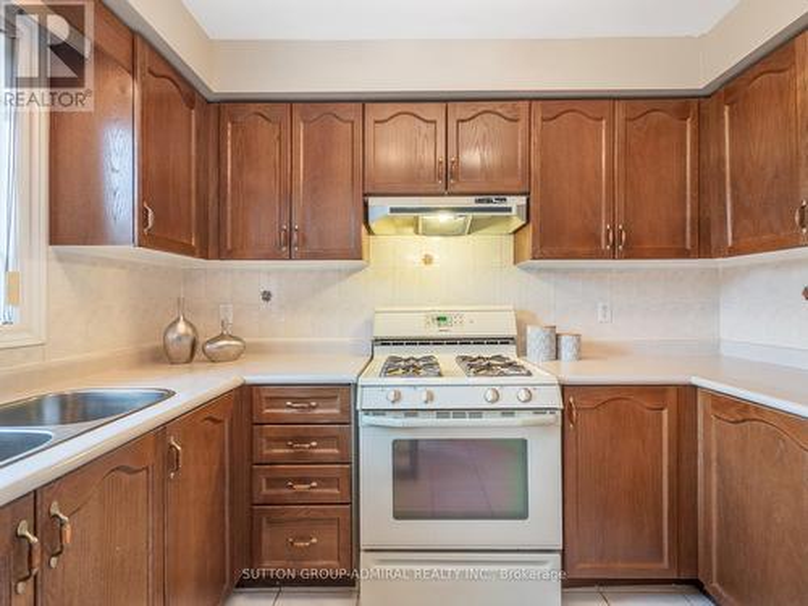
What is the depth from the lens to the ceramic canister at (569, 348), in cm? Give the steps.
Opposite edges: (569, 332), (569, 361)
Physical size across the view ~ 13.8 cm
Size in the image = 361 - 332 = 29 px
Focal length ~ 480 px
Distance from the camera = focal length * physical size / size in the image = 480 * 13.8 / 29 = 228.4 cm
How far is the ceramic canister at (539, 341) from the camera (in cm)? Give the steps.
Opposite edges: (541, 324), (541, 363)
Physical size across the view ~ 18.4 cm
Size in the image = 363 - 324 = 39 px
Distance from the camera = focal length * physical size / size in the image = 480 * 18.4 / 39 = 226.5 cm
